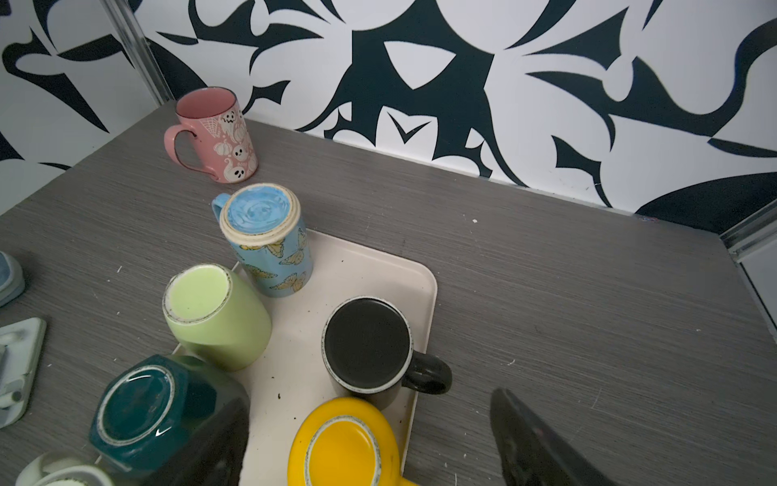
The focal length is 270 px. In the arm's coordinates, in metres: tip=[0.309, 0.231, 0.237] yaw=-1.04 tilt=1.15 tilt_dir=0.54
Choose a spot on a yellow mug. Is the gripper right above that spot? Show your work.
Yellow mug: at (344, 446)
Spot straight below the gripper: (371, 442)
Error right in the picture ~ -0.019 m
Error up in the picture ~ -0.002 m
Picture right, in the arm's axes = (cos(yaw), sin(yaw)) = (cos(-1.04), sin(-1.04)) = (0.506, -0.862)
Picture up, in the arm's axes = (-sin(yaw), cos(yaw)) = (0.862, 0.506)
Move = error right * picture right + error up * picture up = -0.019 * (0.506, -0.862) + (-0.002) * (0.862, 0.506) = (-0.011, 0.015) m
Target = tip + move = (0.309, 0.231) + (-0.011, 0.015) = (0.298, 0.246) m
Distance to move = sqrt((-0.011)**2 + 0.015**2) = 0.019 m
Lined up (within 0.02 m)? 0.019 < 0.02, so yes
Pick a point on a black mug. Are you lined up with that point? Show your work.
Black mug: at (367, 342)
Spot straight below the gripper: (371, 442)
Error right in the picture ~ -0.002 m
Error up in the picture ~ 0.067 m
Picture right, in the arm's axes = (cos(yaw), sin(yaw)) = (cos(-1.04), sin(-1.04)) = (0.506, -0.862)
Picture up, in the arm's axes = (-sin(yaw), cos(yaw)) = (0.862, 0.506)
Move = error right * picture right + error up * picture up = -0.002 * (0.506, -0.862) + 0.067 * (0.862, 0.506) = (0.057, 0.036) m
Target = tip + move = (0.309, 0.231) + (0.057, 0.036) = (0.366, 0.267) m
Distance to move = sqrt(0.057**2 + 0.036**2) = 0.067 m
Lined up (within 0.02 m)? 0.067 >= 0.02, so no
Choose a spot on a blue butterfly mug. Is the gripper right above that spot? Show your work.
Blue butterfly mug: at (269, 240)
Spot straight below the gripper: (371, 442)
Error right in the picture ~ -0.100 m
Error up in the picture ~ 0.159 m
Picture right, in the arm's axes = (cos(yaw), sin(yaw)) = (cos(-1.04), sin(-1.04)) = (0.506, -0.862)
Picture up, in the arm's axes = (-sin(yaw), cos(yaw)) = (0.862, 0.506)
Move = error right * picture right + error up * picture up = -0.100 * (0.506, -0.862) + 0.159 * (0.862, 0.506) = (0.086, 0.167) m
Target = tip + move = (0.309, 0.231) + (0.086, 0.167) = (0.395, 0.398) m
Distance to move = sqrt(0.086**2 + 0.167**2) = 0.188 m
Lined up (within 0.02 m)? 0.188 >= 0.02, so no
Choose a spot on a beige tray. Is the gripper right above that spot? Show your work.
Beige tray: at (378, 269)
Spot straight below the gripper: (371, 442)
Error right in the picture ~ 0.012 m
Error up in the picture ~ 0.200 m
Picture right, in the arm's axes = (cos(yaw), sin(yaw)) = (cos(-1.04), sin(-1.04)) = (0.506, -0.862)
Picture up, in the arm's axes = (-sin(yaw), cos(yaw)) = (0.862, 0.506)
Move = error right * picture right + error up * picture up = 0.012 * (0.506, -0.862) + 0.200 * (0.862, 0.506) = (0.178, 0.091) m
Target = tip + move = (0.309, 0.231) + (0.178, 0.091) = (0.487, 0.322) m
Distance to move = sqrt(0.178**2 + 0.091**2) = 0.200 m
Lined up (within 0.02 m)? 0.200 >= 0.02, so no
